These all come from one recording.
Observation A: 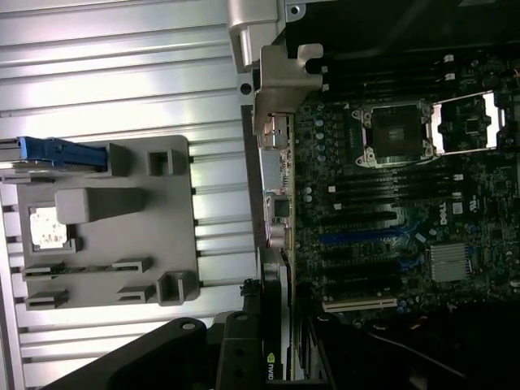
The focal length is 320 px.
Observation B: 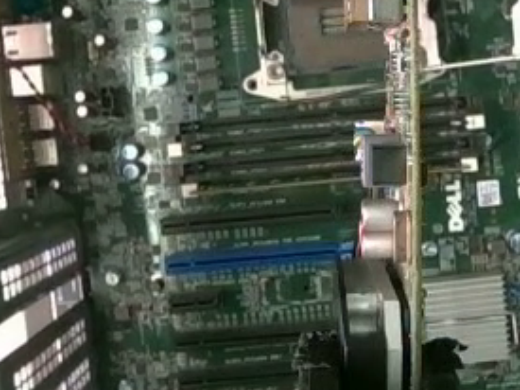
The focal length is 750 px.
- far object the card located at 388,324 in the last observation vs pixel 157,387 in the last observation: Pixel 157,387 in the last observation
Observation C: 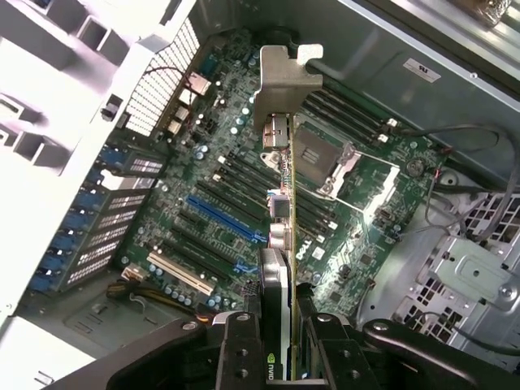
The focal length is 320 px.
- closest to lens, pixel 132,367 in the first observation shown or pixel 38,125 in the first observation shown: Pixel 132,367 in the first observation shown
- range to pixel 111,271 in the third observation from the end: 377 mm
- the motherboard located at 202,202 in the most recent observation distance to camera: 377 mm
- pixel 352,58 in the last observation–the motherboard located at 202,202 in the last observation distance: 223 mm
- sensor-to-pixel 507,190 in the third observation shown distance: 298 mm
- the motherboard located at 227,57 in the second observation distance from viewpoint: 378 mm
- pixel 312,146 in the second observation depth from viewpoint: 377 mm
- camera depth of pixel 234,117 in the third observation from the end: 396 mm
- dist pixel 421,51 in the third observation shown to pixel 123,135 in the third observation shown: 249 mm
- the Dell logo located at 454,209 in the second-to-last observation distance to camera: 375 mm
